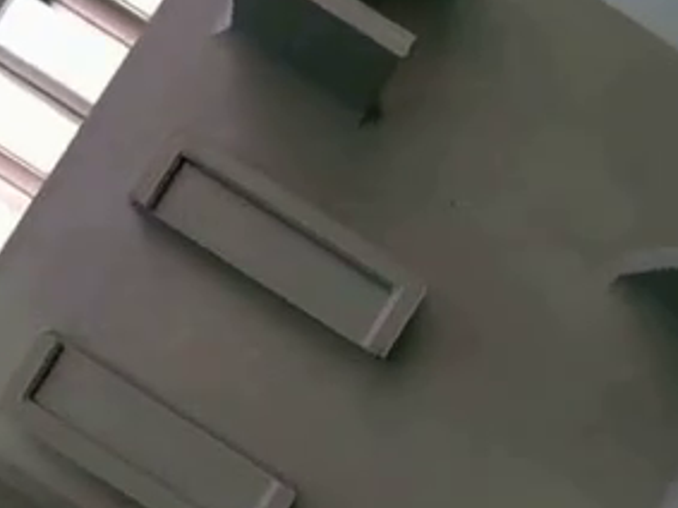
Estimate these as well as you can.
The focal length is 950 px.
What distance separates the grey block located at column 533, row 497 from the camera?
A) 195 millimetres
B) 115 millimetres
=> A) 195 millimetres
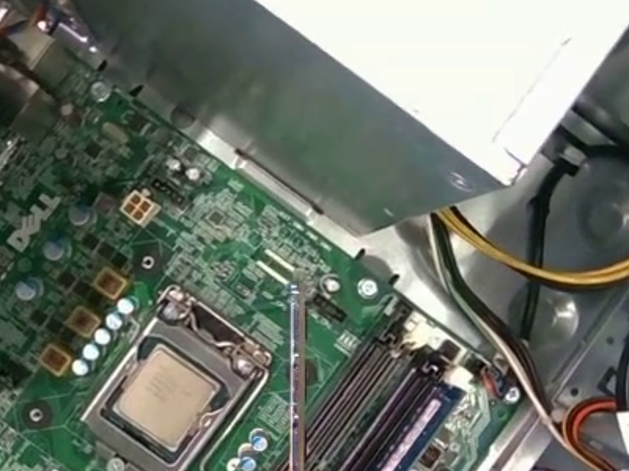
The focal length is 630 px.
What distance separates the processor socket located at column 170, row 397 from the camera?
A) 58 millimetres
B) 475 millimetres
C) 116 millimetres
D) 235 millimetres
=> D) 235 millimetres
